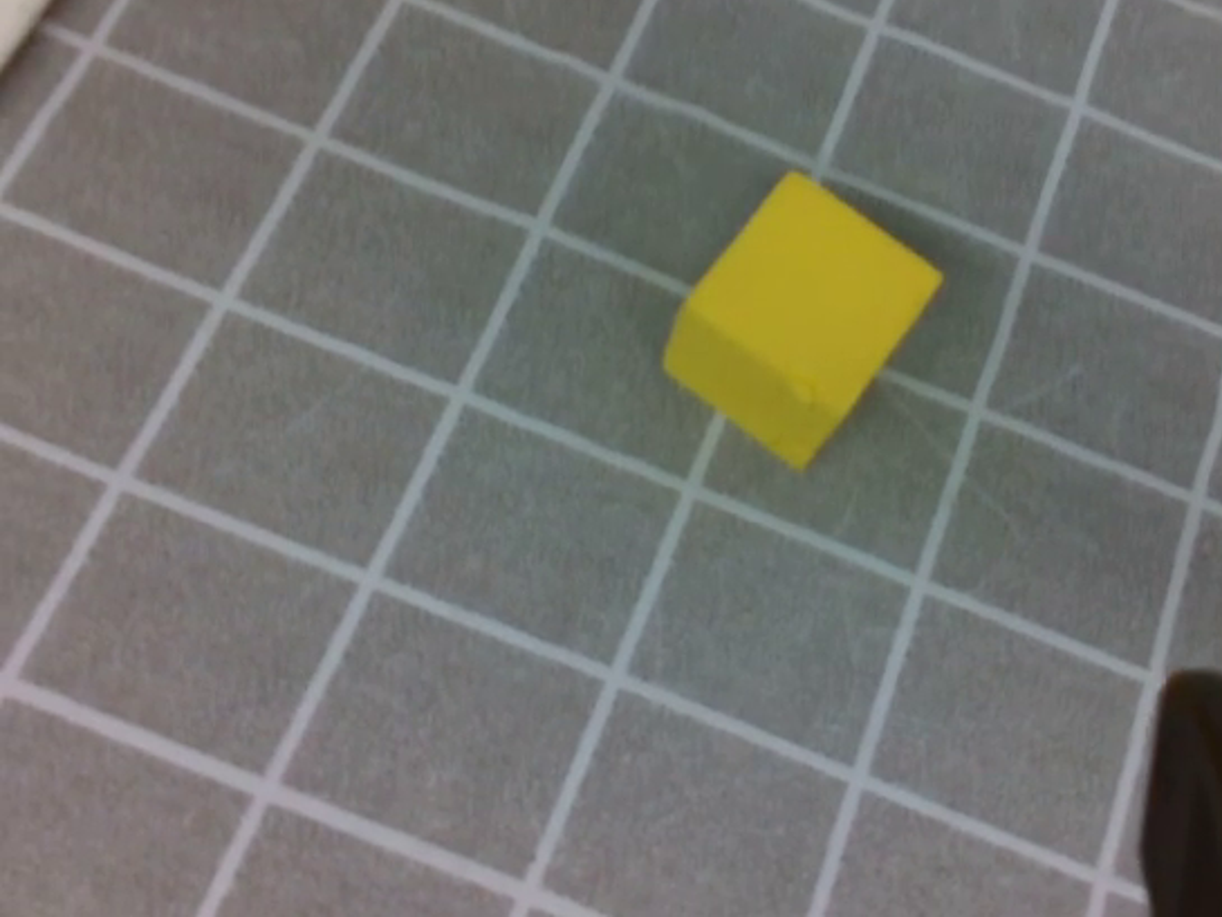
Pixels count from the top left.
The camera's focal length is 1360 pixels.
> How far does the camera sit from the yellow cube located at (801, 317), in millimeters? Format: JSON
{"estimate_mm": 233}
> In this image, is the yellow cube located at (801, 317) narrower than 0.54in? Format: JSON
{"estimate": false}
